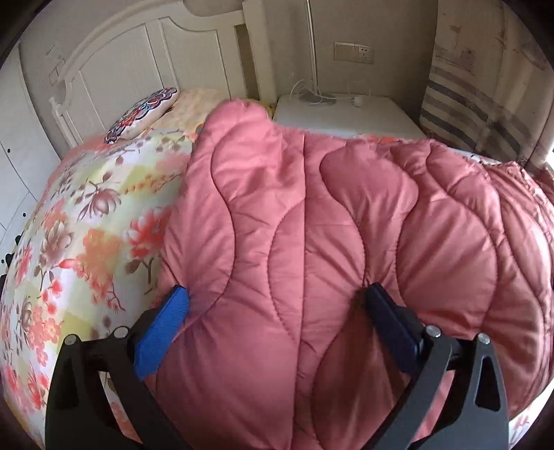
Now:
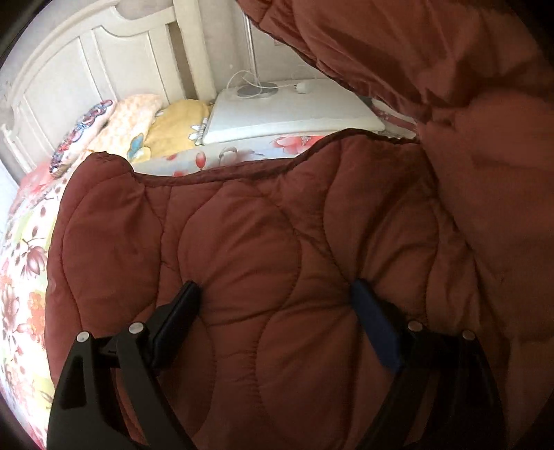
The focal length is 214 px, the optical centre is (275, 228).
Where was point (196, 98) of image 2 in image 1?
[258, 99]
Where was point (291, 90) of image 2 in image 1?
[348, 103]
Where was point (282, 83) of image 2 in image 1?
[339, 96]
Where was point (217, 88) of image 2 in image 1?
[278, 93]
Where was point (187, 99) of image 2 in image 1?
[249, 99]
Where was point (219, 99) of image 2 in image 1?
[281, 103]
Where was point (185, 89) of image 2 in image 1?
[247, 89]
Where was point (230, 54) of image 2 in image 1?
[293, 63]
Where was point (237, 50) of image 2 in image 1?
[299, 59]
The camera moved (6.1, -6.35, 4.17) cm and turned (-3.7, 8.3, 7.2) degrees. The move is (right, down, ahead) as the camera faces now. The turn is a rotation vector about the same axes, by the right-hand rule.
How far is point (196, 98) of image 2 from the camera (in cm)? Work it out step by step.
In image 1: (258, 99)
Lens distortion: too large to triangulate
Estimated depth ≈ 74.1 cm
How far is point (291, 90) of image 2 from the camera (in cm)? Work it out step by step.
In image 1: (348, 103)
Lens distortion: too large to triangulate
Estimated depth ≈ 66.9 cm
